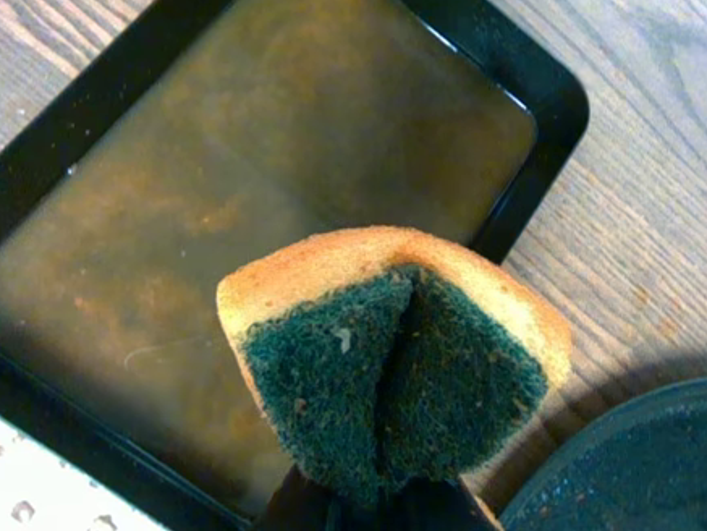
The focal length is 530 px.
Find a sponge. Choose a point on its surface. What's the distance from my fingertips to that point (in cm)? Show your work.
Where the fingertips would meet: pixel (367, 439), depth ≈ 9.5 cm
Sponge: pixel (402, 350), depth ≈ 7.3 cm
Ahead = object depth − fingertip depth = 7.3 − 9.5 = -2.2 cm
Right of the fingertips ≈ 0.5 cm
Down from the fingertips ≈ -2.0 cm
Distance = √(ahead² + right² + down²) = √((-2.2)² + 0.5² + (-2.0)²) = 3.0 cm
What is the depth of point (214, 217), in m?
0.25
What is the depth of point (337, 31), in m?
0.28
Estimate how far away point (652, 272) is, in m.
0.31
